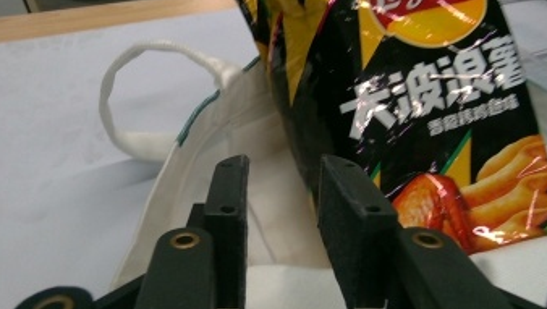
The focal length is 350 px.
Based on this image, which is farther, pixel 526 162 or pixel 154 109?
pixel 154 109

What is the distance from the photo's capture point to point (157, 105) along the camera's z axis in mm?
289

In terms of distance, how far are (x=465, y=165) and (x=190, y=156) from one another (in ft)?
0.438

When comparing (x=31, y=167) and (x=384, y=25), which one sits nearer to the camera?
(x=384, y=25)

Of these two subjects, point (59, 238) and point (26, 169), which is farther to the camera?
point (26, 169)

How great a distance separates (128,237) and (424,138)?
171 mm

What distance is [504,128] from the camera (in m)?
0.166

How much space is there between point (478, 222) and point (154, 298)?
15.7 centimetres

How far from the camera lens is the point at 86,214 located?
21.1cm

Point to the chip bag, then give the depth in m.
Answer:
[424,107], 0.161 m

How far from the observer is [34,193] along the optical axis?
21.6cm

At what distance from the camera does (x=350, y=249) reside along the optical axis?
0.264ft

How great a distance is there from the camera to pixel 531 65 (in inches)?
16.51

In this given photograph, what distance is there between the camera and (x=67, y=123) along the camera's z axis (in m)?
0.261

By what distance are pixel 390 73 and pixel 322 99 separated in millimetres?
31

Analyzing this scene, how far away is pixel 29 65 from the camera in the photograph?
11.97 inches

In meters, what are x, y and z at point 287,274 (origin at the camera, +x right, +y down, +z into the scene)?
(0.007, 0.062, 0.182)

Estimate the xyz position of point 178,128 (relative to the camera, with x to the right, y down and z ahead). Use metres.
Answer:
(-0.075, -0.020, 0.274)
